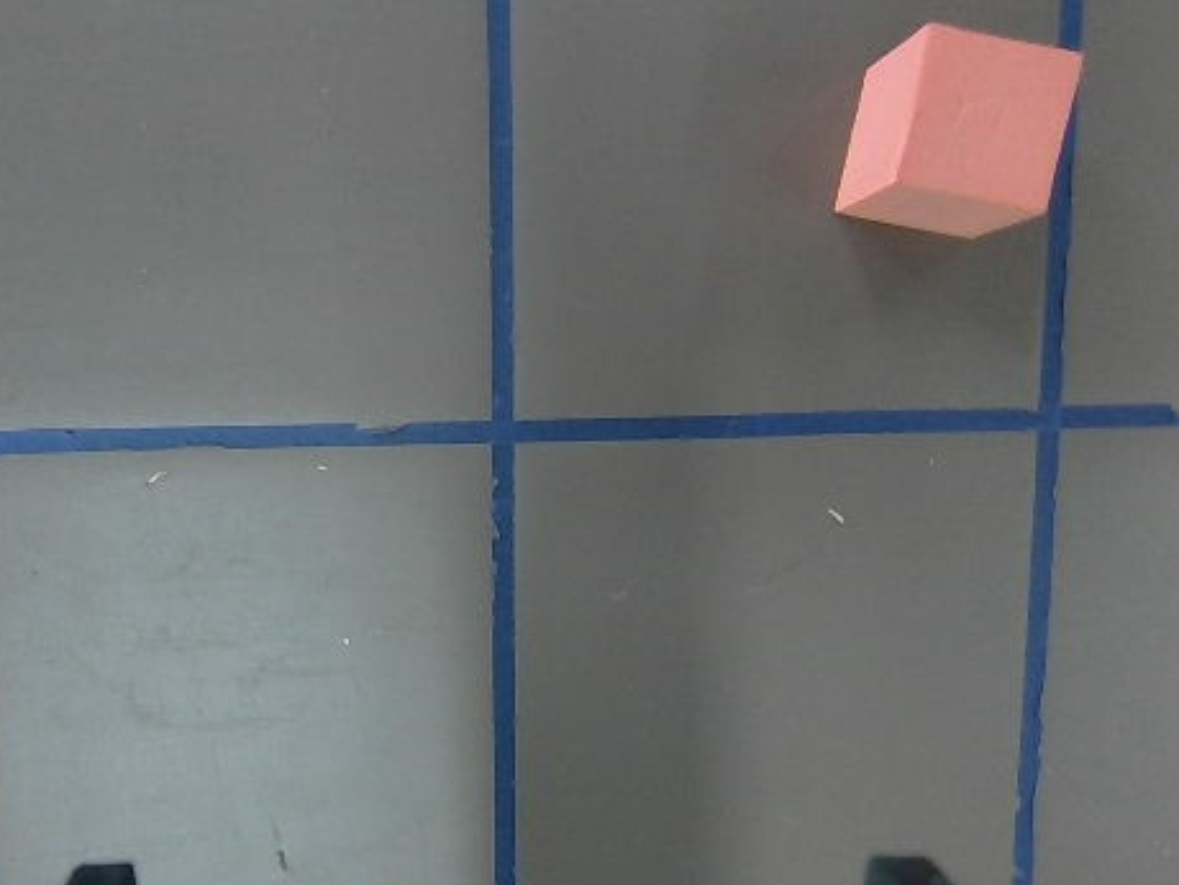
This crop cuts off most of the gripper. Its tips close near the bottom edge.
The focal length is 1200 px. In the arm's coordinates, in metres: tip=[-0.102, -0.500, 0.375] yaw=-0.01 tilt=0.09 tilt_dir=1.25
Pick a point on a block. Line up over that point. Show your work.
Block: pixel (964, 109)
Spot straight below the gripper: (436, 579)
Offset right in the picture ≈ 0.201 m
Offset up in the picture ≈ 0.181 m
Picture right, in the arm's axes = (cos(yaw), sin(yaw)) = (cos(-0.01), sin(-0.01)) = (1.000, -0.010)
Picture up, in the arm's axes = (-sin(yaw), cos(yaw)) = (0.010, 1.000)
Move = offset right * picture right + offset up * picture up = 0.201 * (1.000, -0.010) + 0.181 * (0.010, 1.000) = (0.203, 0.179) m
New position = tip + move = (-0.102, -0.500) + (0.203, 0.179) = (0.101, -0.321) m
Distance to move = sqrt(0.203^2 + 0.179^2) = 0.271 m
Lined up to begin with (within 0.02 m)? 0.271 >= 0.02, so no
